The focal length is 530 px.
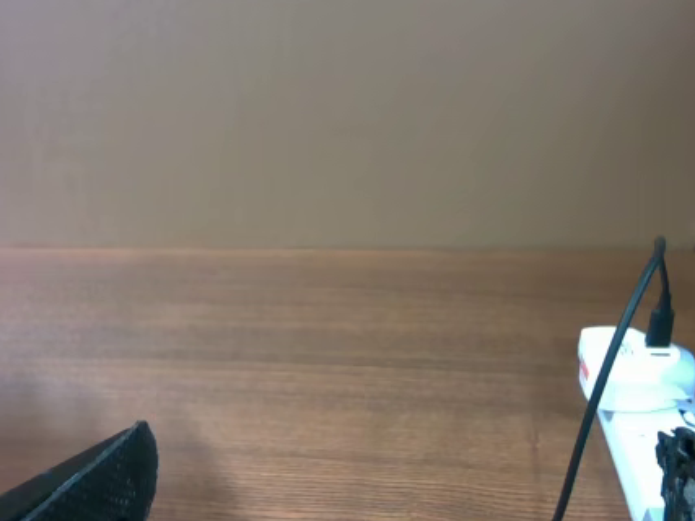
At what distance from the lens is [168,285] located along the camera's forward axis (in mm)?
598

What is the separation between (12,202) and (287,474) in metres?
0.57

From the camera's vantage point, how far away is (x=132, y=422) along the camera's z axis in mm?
398

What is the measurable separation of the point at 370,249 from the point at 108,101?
341mm

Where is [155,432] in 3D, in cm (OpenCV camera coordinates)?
(-13.2, 12.0, 38.6)

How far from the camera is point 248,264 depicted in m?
0.63

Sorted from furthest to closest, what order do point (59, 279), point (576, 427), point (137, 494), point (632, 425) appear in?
point (59, 279), point (576, 427), point (632, 425), point (137, 494)

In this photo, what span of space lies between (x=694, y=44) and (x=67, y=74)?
26.52 inches

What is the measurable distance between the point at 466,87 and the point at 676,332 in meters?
0.32

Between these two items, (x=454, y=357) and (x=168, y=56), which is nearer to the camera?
(x=454, y=357)

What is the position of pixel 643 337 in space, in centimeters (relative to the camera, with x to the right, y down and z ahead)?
(20.1, 5.2, 33.5)

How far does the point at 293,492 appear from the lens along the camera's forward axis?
324 millimetres

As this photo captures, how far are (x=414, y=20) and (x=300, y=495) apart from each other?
0.45m

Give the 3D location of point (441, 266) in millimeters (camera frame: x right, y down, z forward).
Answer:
(109, 6, 594)

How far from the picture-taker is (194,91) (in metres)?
0.61

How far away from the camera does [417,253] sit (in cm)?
62.6

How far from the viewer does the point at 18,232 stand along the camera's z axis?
730mm

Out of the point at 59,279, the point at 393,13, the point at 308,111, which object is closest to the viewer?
the point at 393,13

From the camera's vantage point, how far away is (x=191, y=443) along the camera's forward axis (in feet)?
1.22

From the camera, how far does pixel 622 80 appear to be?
1.720 feet

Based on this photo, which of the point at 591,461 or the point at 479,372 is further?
the point at 479,372

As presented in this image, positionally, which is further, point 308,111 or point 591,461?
point 308,111

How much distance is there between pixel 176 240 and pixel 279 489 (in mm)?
439
